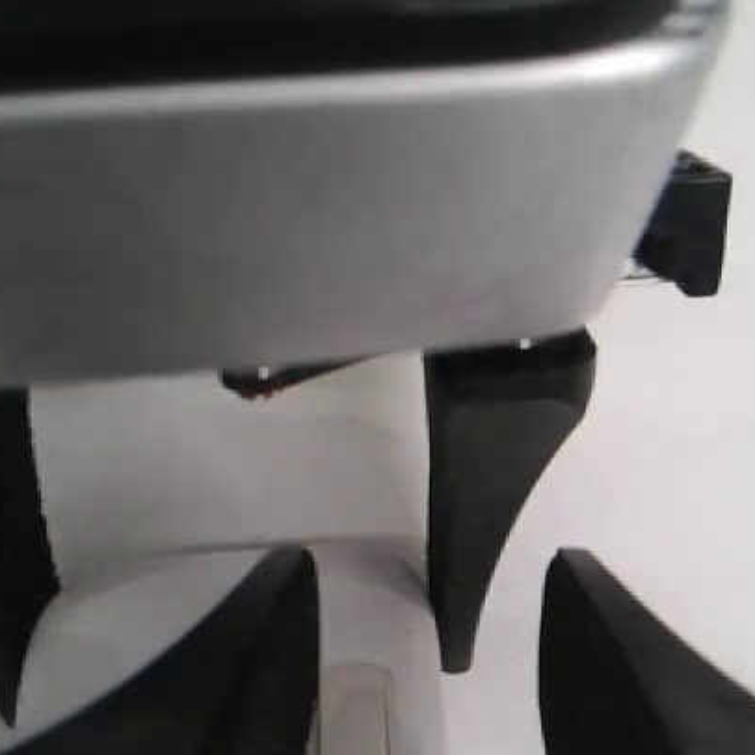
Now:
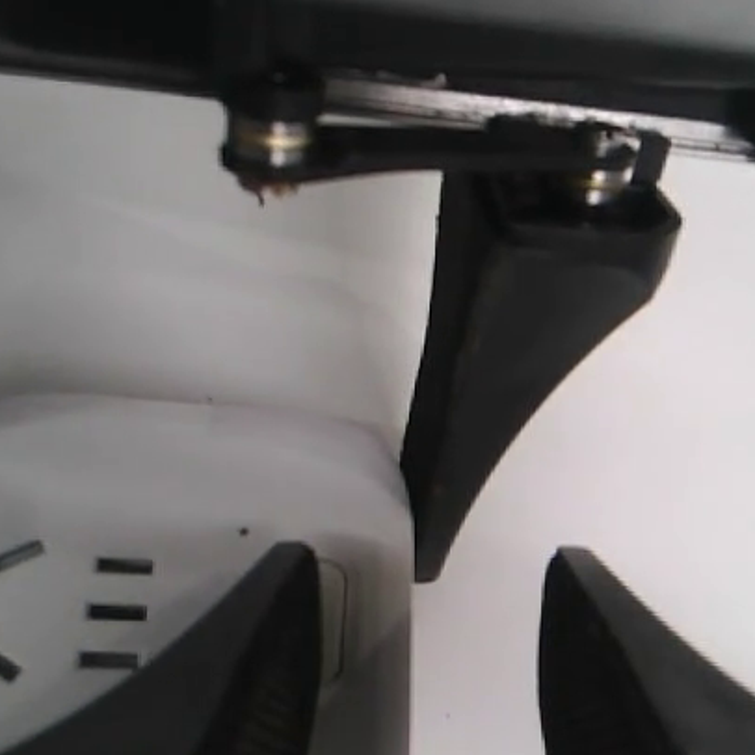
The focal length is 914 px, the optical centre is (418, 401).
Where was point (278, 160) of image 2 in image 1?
[264, 375]
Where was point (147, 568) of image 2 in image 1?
hidden
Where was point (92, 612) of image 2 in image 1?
hidden
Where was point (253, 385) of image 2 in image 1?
[297, 517]
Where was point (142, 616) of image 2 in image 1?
hidden
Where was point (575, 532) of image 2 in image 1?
hidden
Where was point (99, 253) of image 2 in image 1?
[158, 427]
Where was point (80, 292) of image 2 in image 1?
[147, 463]
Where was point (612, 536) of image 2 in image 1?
hidden
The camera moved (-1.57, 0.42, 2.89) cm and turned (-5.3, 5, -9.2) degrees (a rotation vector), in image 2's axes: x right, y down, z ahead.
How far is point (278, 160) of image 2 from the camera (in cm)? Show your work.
Same point in image 1: (264, 375)
Lens distortion: small
With the camera's turn undone = (264, 375) rotated by (5.3, -5, 9.2) degrees = (192, 257)
Parallax in y = 257 − 160 = 97 px
Pixels from centre = 257 − 401 = -144 px
Depth = (focal length × move down − pixels from centre × move ahead) ÷ parallax = (914 × 0.42 − (-144) × 2.89) ÷ 97 = (383.88 − (-416.16)) ÷ 97 = 800.04 ÷ 97 = 8.2 cm
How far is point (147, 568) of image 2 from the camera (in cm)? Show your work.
Same point in image 1: hidden, so can't triangulate
Depth by eye ≈ 12.7 cm
